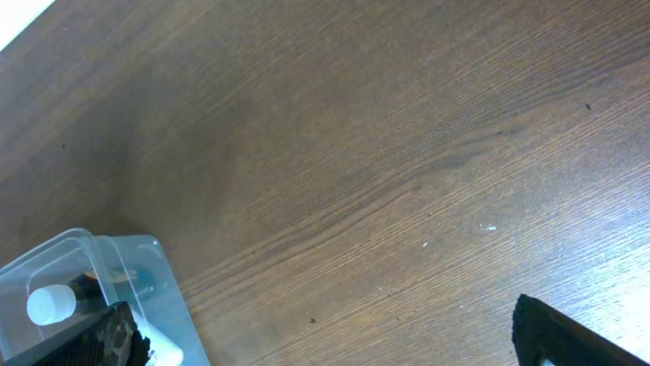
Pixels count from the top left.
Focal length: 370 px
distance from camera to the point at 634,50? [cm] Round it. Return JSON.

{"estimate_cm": 30}

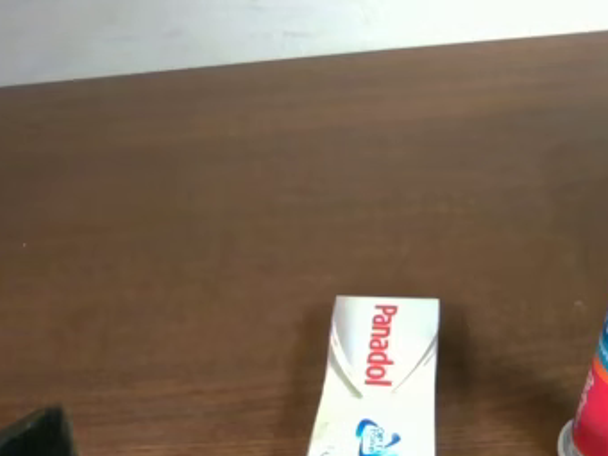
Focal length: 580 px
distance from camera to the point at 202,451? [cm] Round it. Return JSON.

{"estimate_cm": 26}

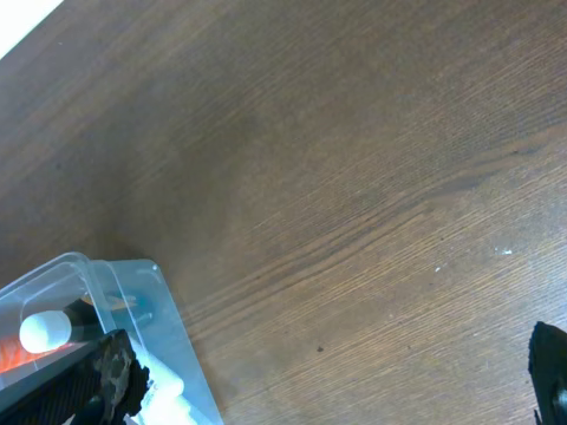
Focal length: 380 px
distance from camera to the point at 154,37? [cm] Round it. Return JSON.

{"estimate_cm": 42}

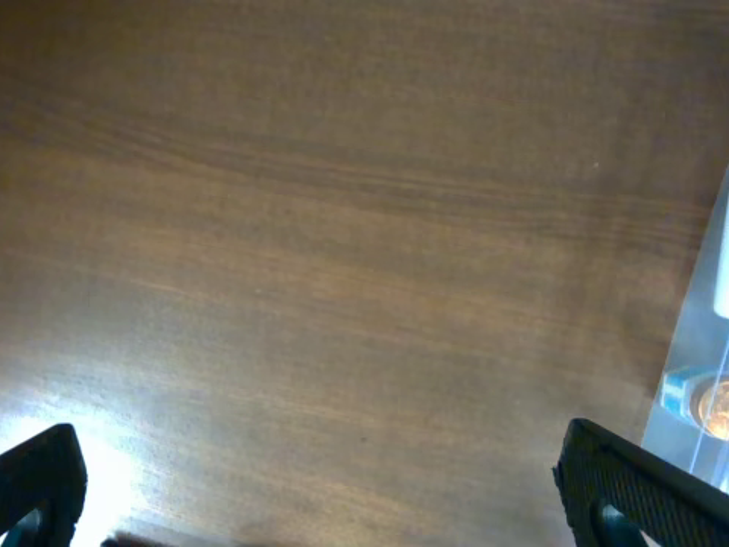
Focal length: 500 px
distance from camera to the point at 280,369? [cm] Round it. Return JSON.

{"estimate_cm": 40}

